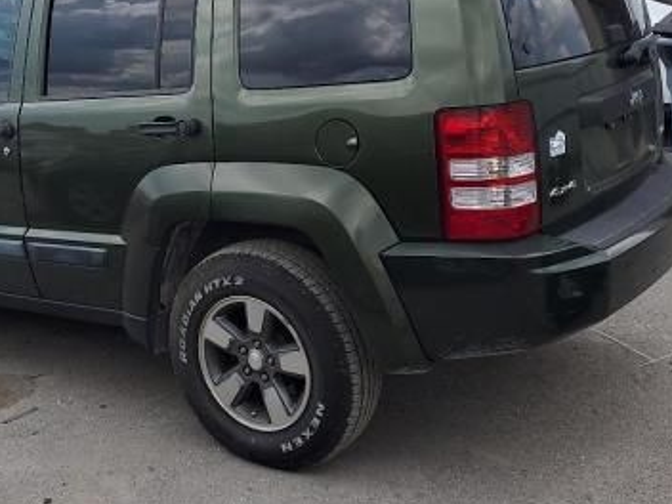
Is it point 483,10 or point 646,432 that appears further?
point 646,432

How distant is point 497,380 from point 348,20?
1.85 m

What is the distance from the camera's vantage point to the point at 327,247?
3.20 meters

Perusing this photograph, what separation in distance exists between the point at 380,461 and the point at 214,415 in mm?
623

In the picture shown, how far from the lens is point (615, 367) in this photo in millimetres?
4433

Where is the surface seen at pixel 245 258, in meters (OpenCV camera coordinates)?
(-0.31, 0.02, 3.39)

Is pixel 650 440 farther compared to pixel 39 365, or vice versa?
pixel 39 365

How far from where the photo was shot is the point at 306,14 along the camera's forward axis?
128 inches

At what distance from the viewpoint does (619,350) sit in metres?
4.62

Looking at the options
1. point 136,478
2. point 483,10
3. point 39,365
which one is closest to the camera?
point 483,10

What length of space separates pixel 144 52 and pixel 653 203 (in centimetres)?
195

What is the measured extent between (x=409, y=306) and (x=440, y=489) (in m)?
0.71

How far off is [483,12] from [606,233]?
84 centimetres

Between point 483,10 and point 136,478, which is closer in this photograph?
point 483,10

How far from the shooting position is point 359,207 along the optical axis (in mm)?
3130

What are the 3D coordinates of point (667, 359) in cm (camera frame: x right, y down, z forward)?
(144, 47, 451)

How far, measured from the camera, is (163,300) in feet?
12.2

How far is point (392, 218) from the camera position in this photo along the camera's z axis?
123 inches

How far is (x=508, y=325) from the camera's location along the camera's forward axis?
121 inches

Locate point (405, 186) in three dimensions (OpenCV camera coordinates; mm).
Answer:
(213, -205, 3071)

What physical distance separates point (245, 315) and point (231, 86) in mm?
812

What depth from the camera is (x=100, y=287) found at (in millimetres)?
3840

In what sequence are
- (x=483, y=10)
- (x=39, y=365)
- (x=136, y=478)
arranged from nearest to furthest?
(x=483, y=10) → (x=136, y=478) → (x=39, y=365)
